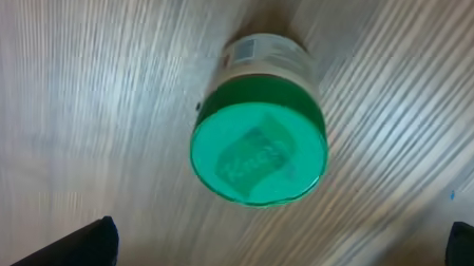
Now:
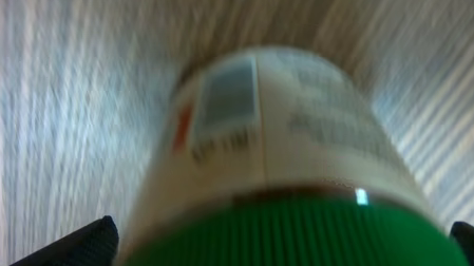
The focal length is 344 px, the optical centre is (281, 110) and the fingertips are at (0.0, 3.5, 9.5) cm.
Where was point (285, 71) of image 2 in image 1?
[270, 44]
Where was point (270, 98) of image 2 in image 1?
[259, 52]
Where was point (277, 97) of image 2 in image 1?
[261, 52]
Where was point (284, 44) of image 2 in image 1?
[273, 33]
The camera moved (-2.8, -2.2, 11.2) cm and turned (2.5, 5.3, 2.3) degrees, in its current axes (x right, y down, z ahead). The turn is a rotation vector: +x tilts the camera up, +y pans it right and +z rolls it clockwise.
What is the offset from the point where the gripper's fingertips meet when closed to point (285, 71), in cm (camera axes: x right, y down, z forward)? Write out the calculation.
Same point in image 1: (270, 44)
Lens distortion: small
With the camera's turn undone = (270, 44) rotated by (-2.5, -5.3, -2.3) degrees = (236, 60)
Parallax in x = 236 - 285 = -49 px
Pixels from centre = 236 - 281 = -45 px
Depth = (focal length * move right - pixels from centre * move ahead) / parallax = (344 * (-2.8) - (-45) * 11.2) / (-49) = (-963.2 - (-504)) / (-49) = -459.2 / (-49) = 9.4 cm
Right of the camera = (x - centre x) * depth / focal length = (285 - 281) * 9.4 / 344 = 0.1 cm
Down from the camera = (y - centre y) * depth / focal length = (71 - 110) * 9.4 / 344 = -1.1 cm
Offset = (right, down, depth) - fingertips = (0.1, -1.1, 9.4) - (0.0, 3.5, 9.5) = (0.1, -4.6, -0.1) cm
Is that point where the fingertips would close? no
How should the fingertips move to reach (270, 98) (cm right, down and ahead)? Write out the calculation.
Same point in image 1: (259, 52)
Lens distortion: small
With the camera's turn undone = (259, 52) rotated by (-2.5, -5.3, -2.3) degrees = (225, 68)
Parallax in x = 225 - 270 = -45 px
Pixels from centre = 225 - 281 = -56 px
Depth = (focal length * move right - pixels from centre * move ahead) / parallax = (344 * (-2.8) - (-56) * 11.2) / (-45) = (-963.2 - (-627.2)) / (-45) = -336 / (-45) = 7.5 cm
Right of the camera = (x - centre x) * depth / focal length = (270 - 281) * 7.5 / 344 = -0.2 cm
Down from the camera = (y - centre y) * depth / focal length = (98 - 110) * 7.5 / 344 = -0.3 cm
Offset = (right, down, depth) - fingertips = (-0.2, -0.3, 7.5) - (0.0, 3.5, 9.5) = (-0.2, -3.8, -2.0) cm
Is that point where the fingertips would close? no
